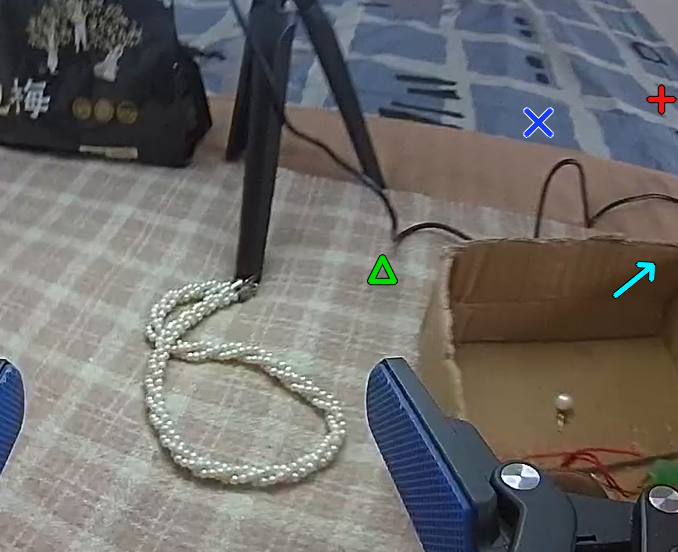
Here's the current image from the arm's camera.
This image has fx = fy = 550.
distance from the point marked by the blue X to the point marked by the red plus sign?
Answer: My estimate is 25.9 cm.
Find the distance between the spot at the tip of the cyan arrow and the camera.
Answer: Approximately 26.6 cm.
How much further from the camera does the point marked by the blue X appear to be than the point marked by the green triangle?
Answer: That's about 18.8 cm.
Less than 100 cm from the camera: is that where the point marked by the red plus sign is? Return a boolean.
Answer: True
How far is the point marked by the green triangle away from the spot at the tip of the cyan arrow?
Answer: Somewhere around 15.7 cm.
